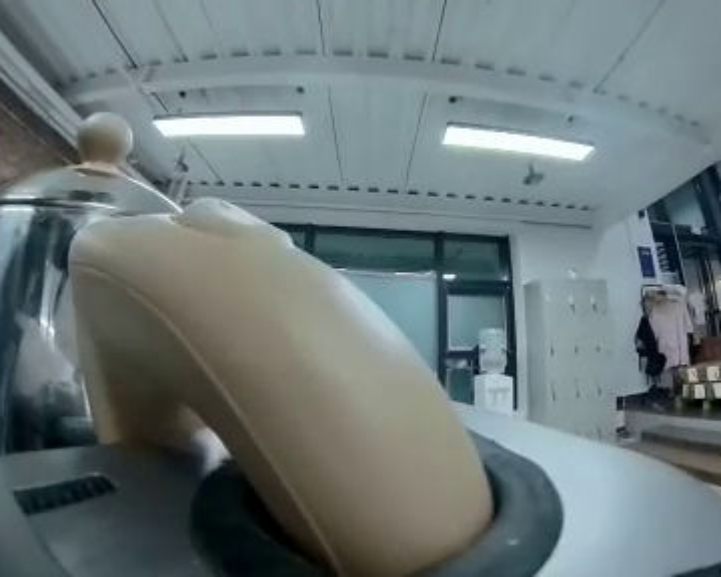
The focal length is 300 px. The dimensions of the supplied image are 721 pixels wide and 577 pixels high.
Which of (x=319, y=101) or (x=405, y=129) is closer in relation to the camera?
(x=319, y=101)

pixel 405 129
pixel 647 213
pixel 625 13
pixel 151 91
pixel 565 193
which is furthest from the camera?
pixel 647 213

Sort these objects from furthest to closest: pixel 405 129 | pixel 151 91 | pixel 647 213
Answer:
pixel 647 213, pixel 405 129, pixel 151 91

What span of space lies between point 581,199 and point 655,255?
1713 mm

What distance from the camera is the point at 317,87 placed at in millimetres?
1936

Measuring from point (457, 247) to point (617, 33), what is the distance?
114.52 inches

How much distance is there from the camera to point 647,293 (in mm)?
2929

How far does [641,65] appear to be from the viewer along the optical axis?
1219 mm

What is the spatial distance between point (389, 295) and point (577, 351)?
2.193 meters

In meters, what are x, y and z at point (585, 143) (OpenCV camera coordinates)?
(1.656, -1.032, 1.722)

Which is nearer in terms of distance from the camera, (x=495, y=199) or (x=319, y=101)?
(x=319, y=101)

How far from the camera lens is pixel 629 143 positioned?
78.19 inches

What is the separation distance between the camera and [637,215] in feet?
11.333

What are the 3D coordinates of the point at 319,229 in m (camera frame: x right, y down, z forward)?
(-0.542, -0.762, 3.887)

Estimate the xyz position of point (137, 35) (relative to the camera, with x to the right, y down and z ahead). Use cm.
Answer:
(-158.8, -165.4, 140.0)

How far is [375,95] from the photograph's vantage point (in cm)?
198.9

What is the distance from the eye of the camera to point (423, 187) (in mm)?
3317

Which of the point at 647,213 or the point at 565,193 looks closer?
the point at 565,193

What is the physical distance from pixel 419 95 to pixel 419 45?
44.5 centimetres

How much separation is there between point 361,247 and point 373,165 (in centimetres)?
116.1

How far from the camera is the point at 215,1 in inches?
48.64

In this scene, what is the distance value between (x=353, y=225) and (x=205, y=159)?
1.910 m

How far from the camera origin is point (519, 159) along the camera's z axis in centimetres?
256.2
